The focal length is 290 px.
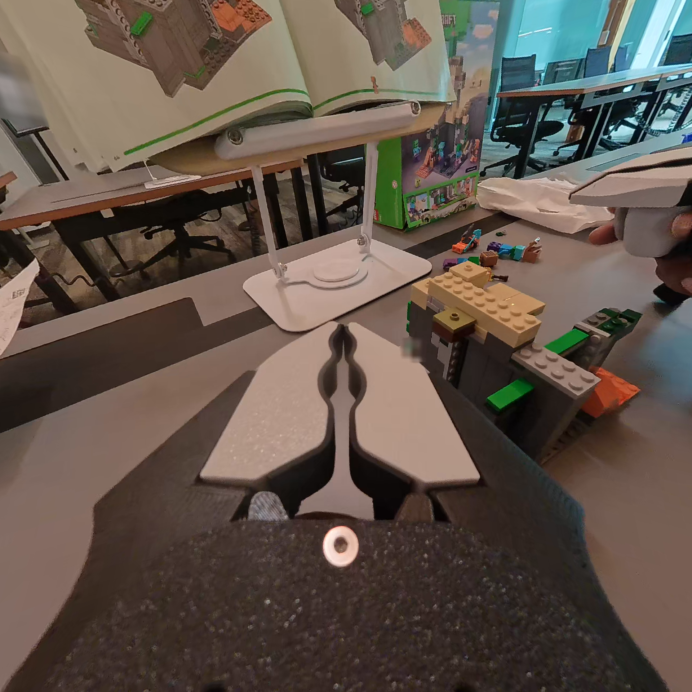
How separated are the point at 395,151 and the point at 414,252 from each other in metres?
0.153

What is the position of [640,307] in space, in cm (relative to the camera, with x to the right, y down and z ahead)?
(29.6, -3.9, 29.2)

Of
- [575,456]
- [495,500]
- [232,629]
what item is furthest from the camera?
[575,456]

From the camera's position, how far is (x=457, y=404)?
8.4 centimetres

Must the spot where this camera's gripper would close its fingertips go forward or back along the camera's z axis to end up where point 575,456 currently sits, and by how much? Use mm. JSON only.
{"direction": "forward", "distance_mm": 43}

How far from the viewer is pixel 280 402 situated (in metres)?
0.083

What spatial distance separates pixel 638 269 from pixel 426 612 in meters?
0.468

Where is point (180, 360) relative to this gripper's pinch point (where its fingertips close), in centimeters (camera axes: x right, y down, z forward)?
(-16.9, 2.4, 15.4)

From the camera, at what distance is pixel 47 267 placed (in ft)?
8.066

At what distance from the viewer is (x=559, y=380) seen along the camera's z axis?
13.1 centimetres

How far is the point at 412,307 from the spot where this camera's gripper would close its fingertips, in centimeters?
8.4

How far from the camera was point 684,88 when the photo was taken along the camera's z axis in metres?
4.510

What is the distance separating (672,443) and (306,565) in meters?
0.261

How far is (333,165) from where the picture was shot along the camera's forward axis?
2208 millimetres

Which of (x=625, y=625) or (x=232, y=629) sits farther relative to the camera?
(x=625, y=625)

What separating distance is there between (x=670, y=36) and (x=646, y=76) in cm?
347.8

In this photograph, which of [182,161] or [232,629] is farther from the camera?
[182,161]

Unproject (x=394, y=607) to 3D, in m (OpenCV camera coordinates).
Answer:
(0.007, 0.038, 0.042)

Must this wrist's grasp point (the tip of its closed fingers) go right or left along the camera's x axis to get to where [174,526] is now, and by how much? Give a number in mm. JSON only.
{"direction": "left", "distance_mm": 31}

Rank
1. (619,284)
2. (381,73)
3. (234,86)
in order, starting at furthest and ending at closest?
1. (619,284)
2. (381,73)
3. (234,86)

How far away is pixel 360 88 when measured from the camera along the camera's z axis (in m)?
0.264

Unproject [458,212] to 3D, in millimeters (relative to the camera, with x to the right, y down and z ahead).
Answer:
(212, -252, 548)

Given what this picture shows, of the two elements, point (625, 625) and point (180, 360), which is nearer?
point (625, 625)

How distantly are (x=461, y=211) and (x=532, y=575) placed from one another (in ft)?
2.018

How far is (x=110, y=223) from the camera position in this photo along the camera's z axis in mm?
1260

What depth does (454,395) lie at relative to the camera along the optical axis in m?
0.087

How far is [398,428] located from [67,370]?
37.9cm
